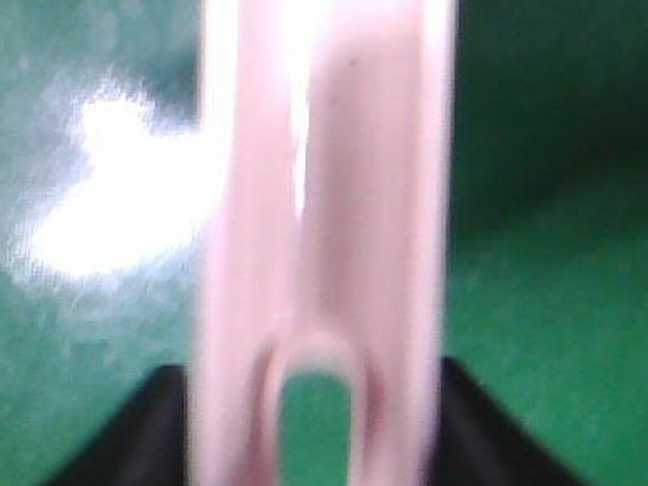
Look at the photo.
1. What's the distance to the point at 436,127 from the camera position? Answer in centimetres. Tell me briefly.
Relative to the camera, the point at 436,127 sits at a depth of 11.6 cm.
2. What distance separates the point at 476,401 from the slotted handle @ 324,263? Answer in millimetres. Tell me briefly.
The real-world distance between the point at 476,401 and the slotted handle @ 324,263 is approximately 31 mm.
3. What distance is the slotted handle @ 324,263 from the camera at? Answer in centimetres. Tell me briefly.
Measured from the camera, the slotted handle @ 324,263 is 12.2 cm away.
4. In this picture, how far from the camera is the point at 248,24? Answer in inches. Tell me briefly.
The range from the camera to the point at 248,24 is 4.6 in.
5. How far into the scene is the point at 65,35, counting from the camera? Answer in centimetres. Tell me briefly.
From where the picture was taken, the point at 65,35 is about 18.2 cm away.
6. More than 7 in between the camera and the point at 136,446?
no
